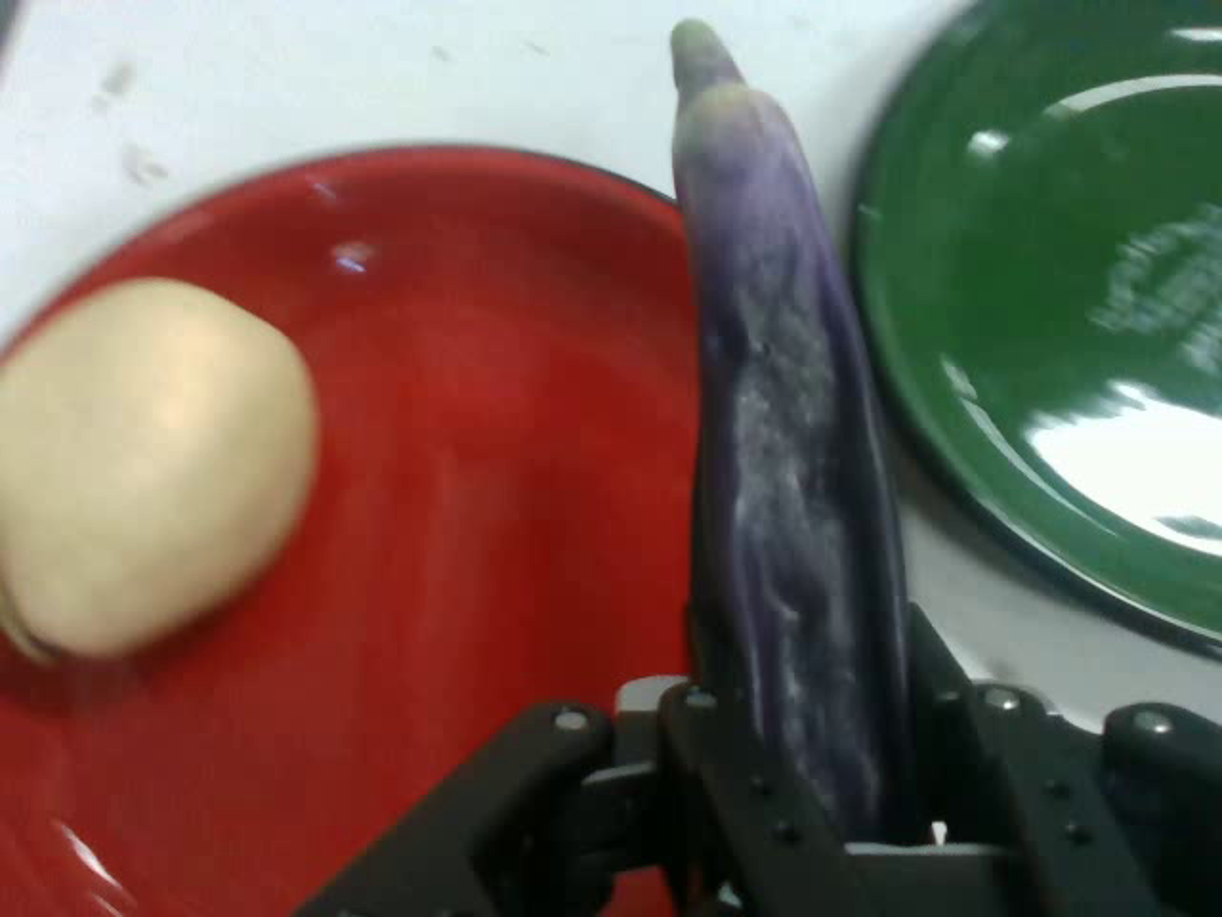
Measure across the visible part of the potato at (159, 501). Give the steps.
Real size ≈ 8.6 cm
Endpoints: (159, 279), (159, 639)
Apparent size = 639 − 279 = 360 px
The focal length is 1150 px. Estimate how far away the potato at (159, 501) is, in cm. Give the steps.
Depth = focal length × real size / apparent size = 1150 × 8.6 / 360 = 27.5 cm
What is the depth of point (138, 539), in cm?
25.9
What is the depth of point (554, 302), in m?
0.33
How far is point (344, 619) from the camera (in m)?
0.30
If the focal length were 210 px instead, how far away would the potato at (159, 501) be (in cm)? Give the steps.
Depth = focal length × real size / apparent size = 210 × 8.6 / 360 = 5.0 cm
